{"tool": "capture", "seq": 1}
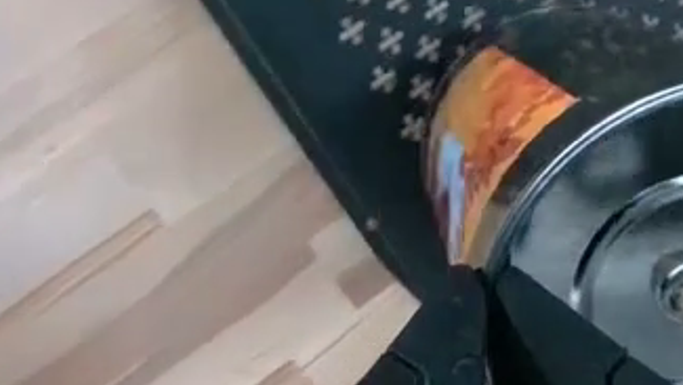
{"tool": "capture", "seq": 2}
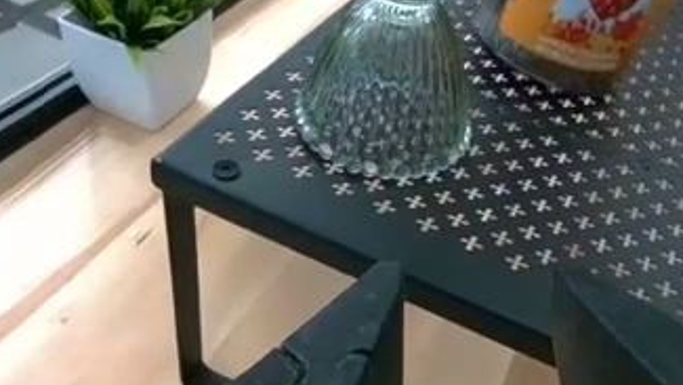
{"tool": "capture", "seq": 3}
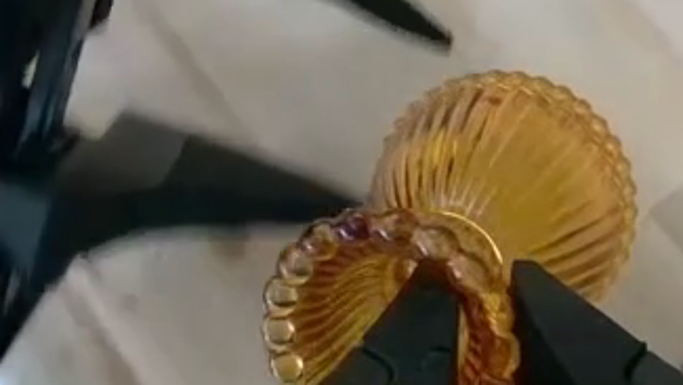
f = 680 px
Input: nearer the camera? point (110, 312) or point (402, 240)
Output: point (402, 240)
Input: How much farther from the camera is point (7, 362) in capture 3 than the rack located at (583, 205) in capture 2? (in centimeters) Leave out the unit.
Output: 5.1
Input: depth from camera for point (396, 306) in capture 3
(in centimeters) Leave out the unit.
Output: 8.8
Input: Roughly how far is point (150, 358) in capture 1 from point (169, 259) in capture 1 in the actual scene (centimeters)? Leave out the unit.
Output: 5.0
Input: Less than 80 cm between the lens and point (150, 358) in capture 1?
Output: Yep.
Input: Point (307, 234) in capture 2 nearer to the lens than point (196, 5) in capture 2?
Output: Yep.
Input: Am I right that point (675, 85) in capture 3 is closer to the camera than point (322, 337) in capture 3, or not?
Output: Nope.
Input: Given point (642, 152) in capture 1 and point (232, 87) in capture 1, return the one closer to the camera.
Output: point (642, 152) in capture 1
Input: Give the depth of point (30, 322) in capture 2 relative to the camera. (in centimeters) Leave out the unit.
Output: 35.1
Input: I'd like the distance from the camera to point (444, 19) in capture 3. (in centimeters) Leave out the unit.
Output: 22.2
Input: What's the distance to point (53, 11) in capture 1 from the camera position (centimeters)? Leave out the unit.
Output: 31.0
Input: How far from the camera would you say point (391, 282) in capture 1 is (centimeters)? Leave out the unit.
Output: 35.0
